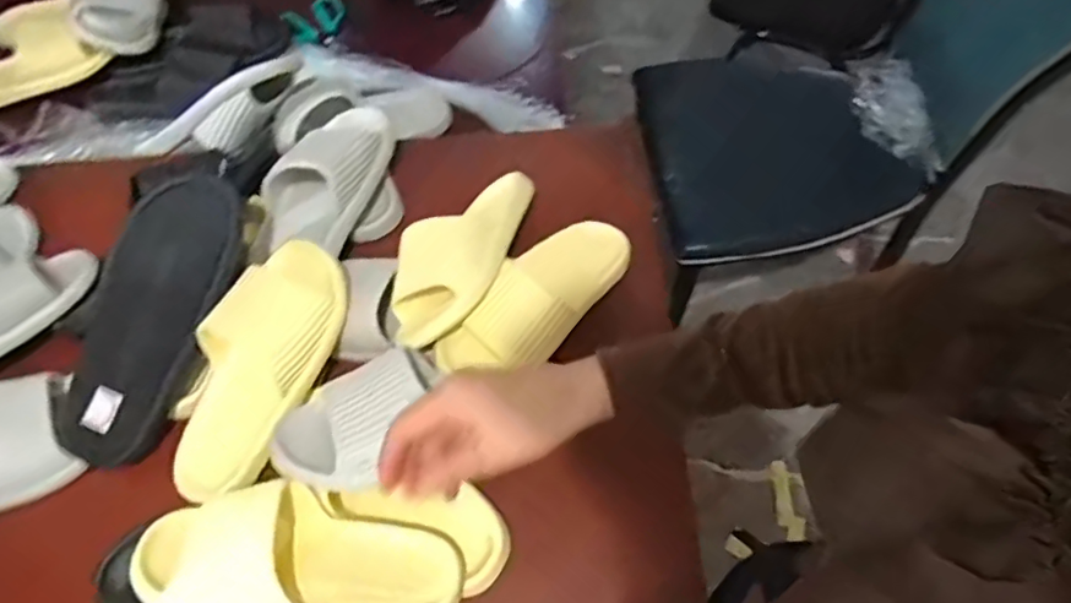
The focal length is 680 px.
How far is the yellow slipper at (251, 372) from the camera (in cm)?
62.8
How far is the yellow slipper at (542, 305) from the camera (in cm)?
64.8
